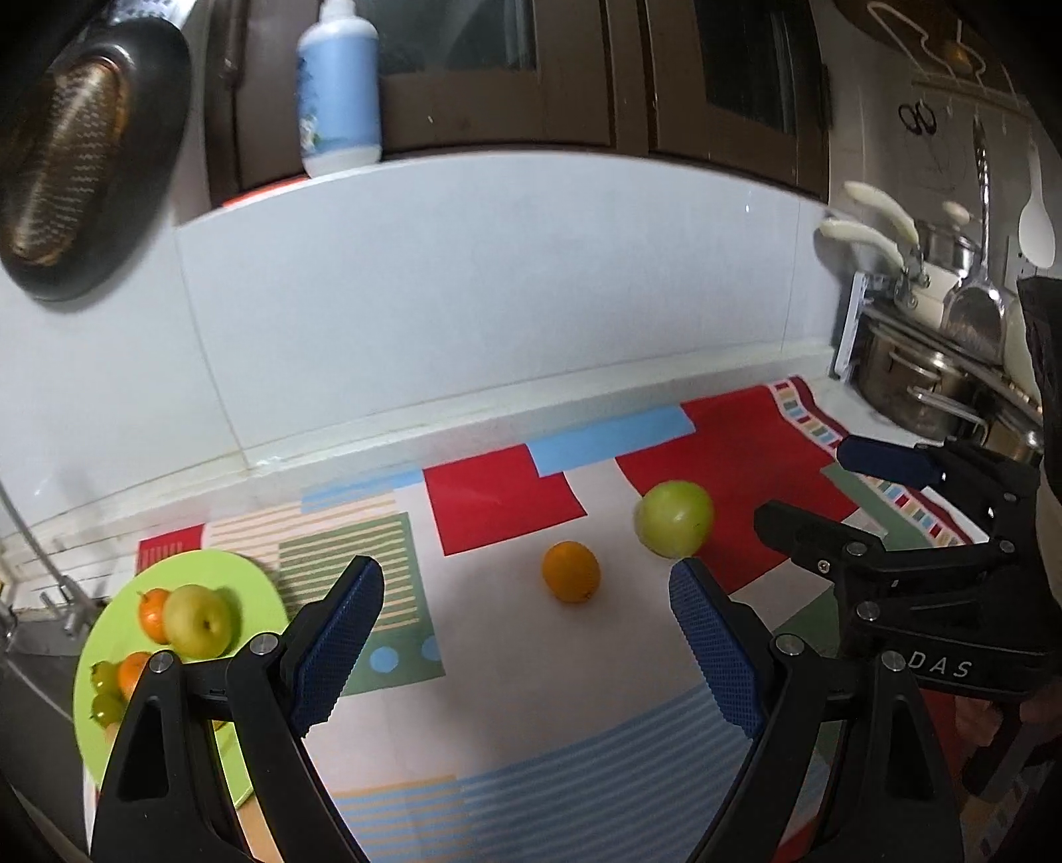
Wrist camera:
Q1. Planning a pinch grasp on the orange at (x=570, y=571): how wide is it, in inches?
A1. 1.3 in

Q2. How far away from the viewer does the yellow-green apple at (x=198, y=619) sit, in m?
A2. 0.166 m

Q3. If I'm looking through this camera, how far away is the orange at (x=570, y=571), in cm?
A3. 22.1 cm

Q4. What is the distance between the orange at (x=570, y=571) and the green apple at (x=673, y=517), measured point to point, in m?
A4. 0.070 m

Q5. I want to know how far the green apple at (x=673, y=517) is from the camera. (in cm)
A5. 23.2 cm

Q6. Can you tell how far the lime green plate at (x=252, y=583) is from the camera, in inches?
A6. 8.5 in

